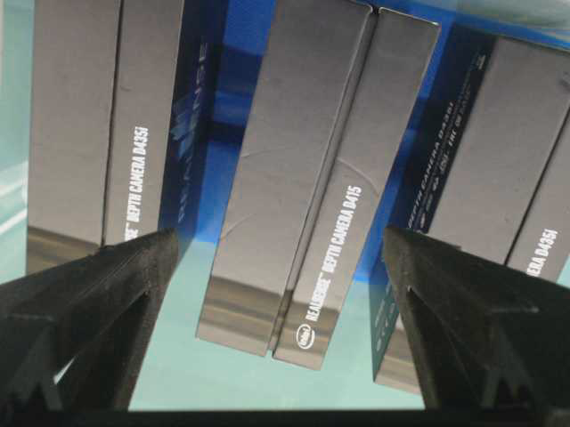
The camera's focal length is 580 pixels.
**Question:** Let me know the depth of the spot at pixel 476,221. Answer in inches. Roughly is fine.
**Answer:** 8 inches

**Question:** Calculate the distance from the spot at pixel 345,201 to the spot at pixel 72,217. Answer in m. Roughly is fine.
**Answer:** 0.11 metres

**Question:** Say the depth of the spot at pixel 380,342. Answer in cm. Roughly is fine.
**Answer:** 25 centimetres

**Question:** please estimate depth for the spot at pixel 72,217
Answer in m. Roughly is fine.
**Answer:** 0.23 metres

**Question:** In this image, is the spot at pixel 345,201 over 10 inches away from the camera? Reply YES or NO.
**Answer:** NO

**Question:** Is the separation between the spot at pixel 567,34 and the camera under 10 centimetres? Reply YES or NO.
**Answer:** NO

